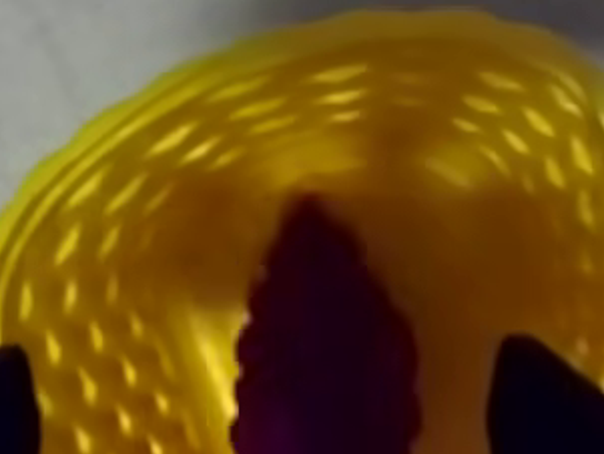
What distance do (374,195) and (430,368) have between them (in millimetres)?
64

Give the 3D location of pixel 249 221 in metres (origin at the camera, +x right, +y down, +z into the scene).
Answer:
(-0.018, -0.002, 0.269)

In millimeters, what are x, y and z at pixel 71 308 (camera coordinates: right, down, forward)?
(-67, 24, 220)

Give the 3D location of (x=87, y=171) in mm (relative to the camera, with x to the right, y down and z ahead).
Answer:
(-53, -13, 186)

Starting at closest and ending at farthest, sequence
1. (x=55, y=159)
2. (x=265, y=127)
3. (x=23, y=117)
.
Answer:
(x=55, y=159)
(x=265, y=127)
(x=23, y=117)

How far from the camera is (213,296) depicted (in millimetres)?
273

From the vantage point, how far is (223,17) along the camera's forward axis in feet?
0.932

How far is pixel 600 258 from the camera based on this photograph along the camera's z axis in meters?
0.206

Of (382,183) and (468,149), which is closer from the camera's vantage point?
(468,149)

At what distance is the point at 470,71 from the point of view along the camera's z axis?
0.605 feet

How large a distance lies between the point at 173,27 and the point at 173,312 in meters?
0.107

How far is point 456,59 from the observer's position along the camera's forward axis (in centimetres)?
17.8

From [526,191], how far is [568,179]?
0.98 inches

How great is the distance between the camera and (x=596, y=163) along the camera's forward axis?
0.613ft

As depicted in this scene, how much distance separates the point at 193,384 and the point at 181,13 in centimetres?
13.8

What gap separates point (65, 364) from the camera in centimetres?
21.6

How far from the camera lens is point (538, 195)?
225 mm

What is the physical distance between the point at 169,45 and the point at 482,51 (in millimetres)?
151

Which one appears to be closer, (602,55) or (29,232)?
(29,232)

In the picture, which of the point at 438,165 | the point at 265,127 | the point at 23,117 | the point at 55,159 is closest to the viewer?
the point at 55,159

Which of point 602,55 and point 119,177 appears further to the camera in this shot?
point 602,55

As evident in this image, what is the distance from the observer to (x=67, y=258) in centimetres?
21.0
